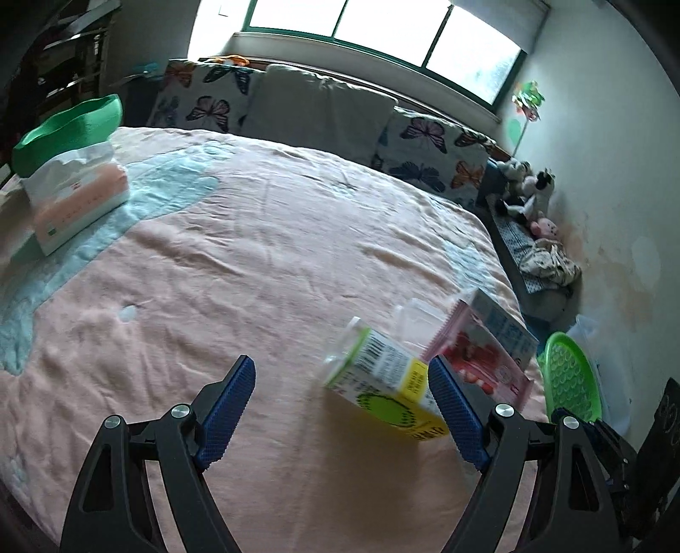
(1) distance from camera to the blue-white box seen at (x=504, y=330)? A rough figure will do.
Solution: Somewhere near 9 in.
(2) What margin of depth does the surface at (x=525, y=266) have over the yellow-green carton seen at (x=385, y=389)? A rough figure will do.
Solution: Around 29 in deeper.
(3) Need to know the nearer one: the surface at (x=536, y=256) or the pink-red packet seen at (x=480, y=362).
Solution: The pink-red packet seen at (x=480, y=362) is closest.
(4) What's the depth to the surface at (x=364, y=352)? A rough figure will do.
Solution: Depth: 7 in.
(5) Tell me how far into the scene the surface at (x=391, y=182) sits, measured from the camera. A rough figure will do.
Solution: Close to 19 in.
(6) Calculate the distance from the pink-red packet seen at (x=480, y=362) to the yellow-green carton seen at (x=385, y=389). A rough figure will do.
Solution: approx 4 in
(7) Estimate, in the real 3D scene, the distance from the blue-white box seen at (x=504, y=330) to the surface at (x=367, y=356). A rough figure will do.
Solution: Roughly 6 in in a straight line.
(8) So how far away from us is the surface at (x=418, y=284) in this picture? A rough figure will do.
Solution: Depth: 12 in.
